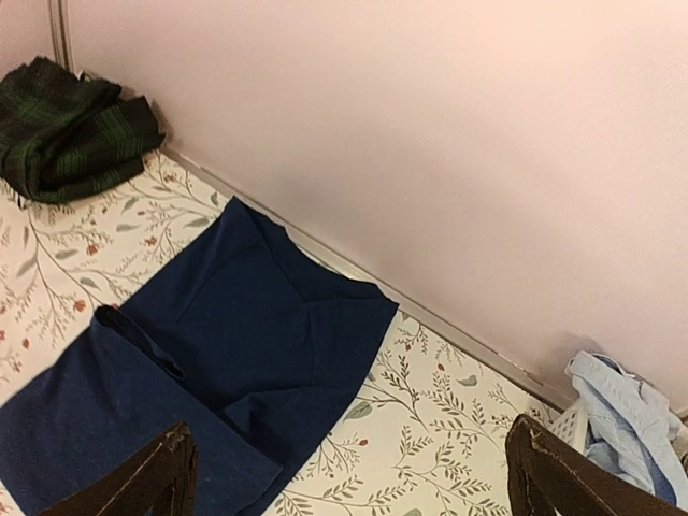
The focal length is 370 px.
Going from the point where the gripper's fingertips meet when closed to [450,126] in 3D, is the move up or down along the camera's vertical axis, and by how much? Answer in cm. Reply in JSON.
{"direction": "up", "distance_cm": 16.2}

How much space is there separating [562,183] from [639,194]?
0.070 metres

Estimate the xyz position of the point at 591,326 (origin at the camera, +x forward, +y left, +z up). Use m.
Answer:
(0.331, -0.267, -0.076)

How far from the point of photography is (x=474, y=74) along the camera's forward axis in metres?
0.252

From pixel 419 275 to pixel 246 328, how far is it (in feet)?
0.654

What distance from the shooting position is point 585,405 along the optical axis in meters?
0.265

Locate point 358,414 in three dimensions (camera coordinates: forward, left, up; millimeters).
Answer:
(329, -12, -152)

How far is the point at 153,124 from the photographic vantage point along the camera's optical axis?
1.451ft

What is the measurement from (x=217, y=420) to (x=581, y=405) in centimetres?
32.6

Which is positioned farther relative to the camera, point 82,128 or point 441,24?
point 82,128

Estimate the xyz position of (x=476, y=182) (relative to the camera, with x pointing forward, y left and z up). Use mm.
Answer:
(310, -117, 66)

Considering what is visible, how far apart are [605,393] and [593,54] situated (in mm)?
275

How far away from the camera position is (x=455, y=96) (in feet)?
0.890

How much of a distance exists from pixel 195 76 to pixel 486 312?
1.474 feet

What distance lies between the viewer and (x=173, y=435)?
0.272 ft

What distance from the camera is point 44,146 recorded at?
0.329 meters

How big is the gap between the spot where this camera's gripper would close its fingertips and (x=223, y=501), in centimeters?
23.1

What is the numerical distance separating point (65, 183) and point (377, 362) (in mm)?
426

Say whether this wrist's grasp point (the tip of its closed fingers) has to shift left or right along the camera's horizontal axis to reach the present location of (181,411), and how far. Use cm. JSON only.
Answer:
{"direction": "left", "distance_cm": 14.4}

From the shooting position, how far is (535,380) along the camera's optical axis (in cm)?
40.7

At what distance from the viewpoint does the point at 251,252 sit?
398 millimetres

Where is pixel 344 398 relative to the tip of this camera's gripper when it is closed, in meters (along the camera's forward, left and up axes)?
(0.227, 0.002, -0.078)

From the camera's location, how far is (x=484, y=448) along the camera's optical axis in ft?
1.091

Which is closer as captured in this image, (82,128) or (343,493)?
(343,493)

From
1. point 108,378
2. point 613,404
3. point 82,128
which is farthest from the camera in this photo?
point 82,128

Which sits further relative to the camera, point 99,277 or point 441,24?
point 99,277

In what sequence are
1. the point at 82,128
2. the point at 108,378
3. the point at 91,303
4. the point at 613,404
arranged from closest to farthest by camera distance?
the point at 613,404 < the point at 108,378 < the point at 91,303 < the point at 82,128
